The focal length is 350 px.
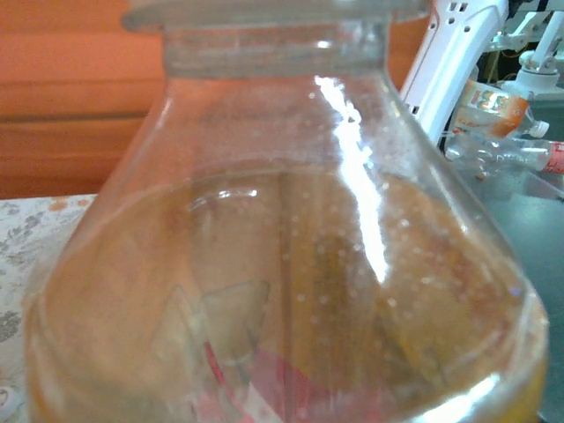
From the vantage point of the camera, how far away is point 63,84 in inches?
21.80

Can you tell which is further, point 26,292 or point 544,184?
point 544,184

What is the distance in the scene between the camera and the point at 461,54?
0.335 metres

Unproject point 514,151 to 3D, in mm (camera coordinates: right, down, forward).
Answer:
(489, -126, 719)

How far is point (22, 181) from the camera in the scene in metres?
0.629

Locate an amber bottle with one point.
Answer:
(291, 291)

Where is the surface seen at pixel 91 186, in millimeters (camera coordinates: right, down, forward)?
(-365, -46, 651)

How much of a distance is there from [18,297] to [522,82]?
4.668ft

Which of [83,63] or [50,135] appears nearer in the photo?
[83,63]

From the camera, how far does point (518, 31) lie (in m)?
1.022

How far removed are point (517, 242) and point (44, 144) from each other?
79.9 cm

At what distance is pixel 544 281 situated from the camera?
17.72 inches

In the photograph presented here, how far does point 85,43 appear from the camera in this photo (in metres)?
0.528

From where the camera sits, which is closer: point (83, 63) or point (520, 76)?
point (83, 63)

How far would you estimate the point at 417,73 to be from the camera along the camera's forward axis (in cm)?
35.5

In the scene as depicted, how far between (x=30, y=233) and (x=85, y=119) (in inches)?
8.25

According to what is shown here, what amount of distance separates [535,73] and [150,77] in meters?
1.179

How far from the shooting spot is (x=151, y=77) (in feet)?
1.862
